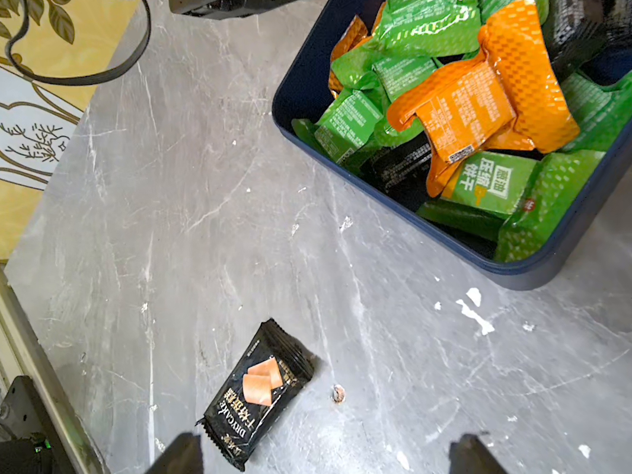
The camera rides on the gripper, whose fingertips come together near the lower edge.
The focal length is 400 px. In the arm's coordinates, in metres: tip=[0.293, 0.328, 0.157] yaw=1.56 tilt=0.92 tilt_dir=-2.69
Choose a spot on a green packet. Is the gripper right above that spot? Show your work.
Green packet: at (561, 176)
Spot straight below the gripper: (457, 411)
Error right in the image ≈ 0.066 m
Error up in the image ≈ 0.105 m
Image right, in the arm's axes = (cos(yaw), sin(yaw)) = (cos(1.56), sin(1.56)) = (0.011, 1.000)
Image up, in the arm's axes = (-sin(yaw), cos(yaw)) = (-1.000, 0.011)
Move = error right × image right + error up × image up = 0.066 × (0.011, 1.000) + 0.105 × (-1.000, 0.011) = (-0.104, 0.067) m
New position = tip + move = (0.293, 0.328) + (-0.104, 0.067) = (0.189, 0.395) m
Length of the move = √((-0.104)² + 0.067²) = 0.124 m
Lined up (within 0.02 m)? 0.124 ≥ 0.02, so no
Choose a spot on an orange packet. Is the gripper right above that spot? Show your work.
Orange packet: at (514, 50)
Spot straight below the gripper: (457, 411)
Error right in the image ≈ 0.055 m
Error up in the image ≈ 0.160 m
Image right, in the arm's axes = (cos(yaw), sin(yaw)) = (cos(1.56), sin(1.56)) = (0.011, 1.000)
Image up, in the arm's axes = (-sin(yaw), cos(yaw)) = (-1.000, 0.011)
Move = error right × image right + error up × image up = 0.055 × (0.011, 1.000) + 0.160 × (-1.000, 0.011) = (-0.159, 0.057) m
New position = tip + move = (0.293, 0.328) + (-0.159, 0.057) = (0.134, 0.385) m
Length of the move = √((-0.159)² + 0.057²) = 0.169 m
Lined up (within 0.02 m)? 0.169 ≥ 0.02, so no
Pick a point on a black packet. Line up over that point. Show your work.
Black packet: at (237, 421)
Spot straight below the gripper: (457, 411)
Error right in the image ≈ -0.140 m
Error up in the image ≈ -0.012 m
Image right, in the arm's axes = (cos(yaw), sin(yaw)) = (cos(1.56), sin(1.56)) = (0.011, 1.000)
Image up, in the arm's axes = (-sin(yaw), cos(yaw)) = (-1.000, 0.011)
Move = error right × image right + error up × image up = -0.140 × (0.011, 1.000) + (-0.012) × (-1.000, 0.011) = (0.010, -0.140) m
New position = tip + move = (0.293, 0.328) + (0.010, -0.140) = (0.303, 0.188) m
Length of the move = √(0.010² + (-0.140)²) = 0.140 m
Lined up before moving (within 0.02 m)? 0.140 ≥ 0.02, so no
